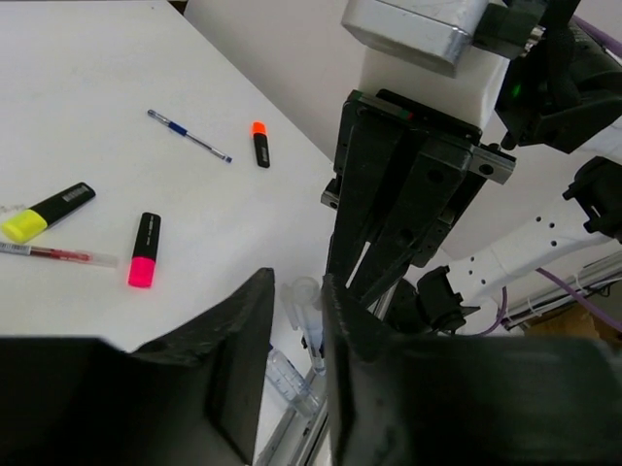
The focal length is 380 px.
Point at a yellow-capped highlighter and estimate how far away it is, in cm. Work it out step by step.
Location: (42, 216)
Endpoints: (8, 236), (87, 186)
Apparent size = √((87 - 8)² + (236 - 186)²) = 93 px
Physical size ≈ 10.2 cm
Distance = focal length · physical size / apparent size = 380 · 10.2 / 93 = 41.7 cm
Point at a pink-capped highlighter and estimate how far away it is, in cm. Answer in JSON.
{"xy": [146, 248], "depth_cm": 46.0}
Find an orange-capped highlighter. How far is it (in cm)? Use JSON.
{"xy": [259, 135], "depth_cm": 71.9}
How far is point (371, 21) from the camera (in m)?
0.124
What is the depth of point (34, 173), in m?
0.446
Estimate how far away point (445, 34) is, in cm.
11.7
